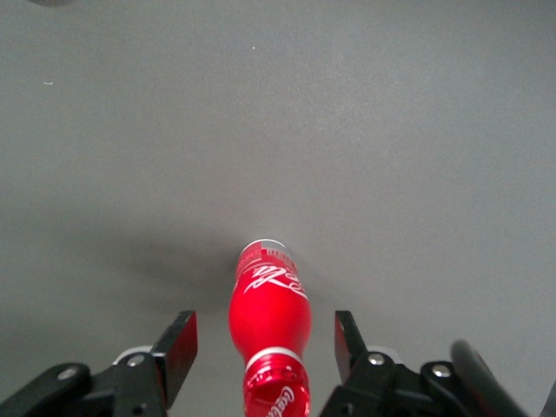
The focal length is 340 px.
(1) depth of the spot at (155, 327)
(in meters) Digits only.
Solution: 0.306
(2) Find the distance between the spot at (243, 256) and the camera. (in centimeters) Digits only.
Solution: 28.4
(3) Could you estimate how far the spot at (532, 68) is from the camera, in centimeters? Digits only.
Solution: 31.1
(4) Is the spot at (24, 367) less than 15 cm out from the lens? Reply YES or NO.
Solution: NO
